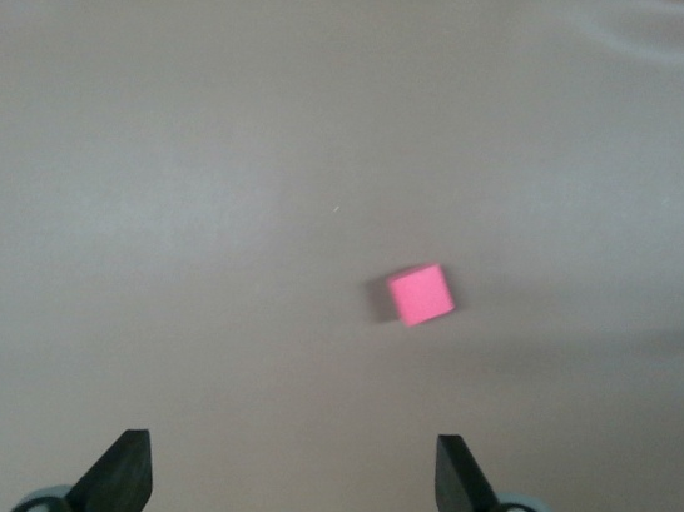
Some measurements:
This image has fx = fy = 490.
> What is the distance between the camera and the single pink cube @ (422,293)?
59.2 centimeters
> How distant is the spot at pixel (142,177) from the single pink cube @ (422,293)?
39.7 centimeters
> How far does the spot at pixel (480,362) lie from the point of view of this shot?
65.2 centimeters
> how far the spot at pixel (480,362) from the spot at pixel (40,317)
60.1 centimeters
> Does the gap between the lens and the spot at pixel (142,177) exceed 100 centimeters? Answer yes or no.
no
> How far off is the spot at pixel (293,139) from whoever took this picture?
64.3 centimeters
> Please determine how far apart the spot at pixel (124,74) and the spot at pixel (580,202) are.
62.4 centimeters
